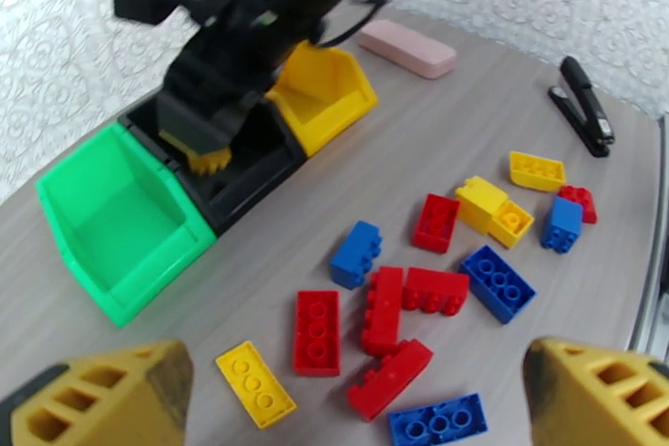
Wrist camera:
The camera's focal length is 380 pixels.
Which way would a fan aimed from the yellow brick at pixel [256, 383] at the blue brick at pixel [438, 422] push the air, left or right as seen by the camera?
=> right
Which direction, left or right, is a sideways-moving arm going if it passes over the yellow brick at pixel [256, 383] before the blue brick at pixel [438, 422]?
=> right
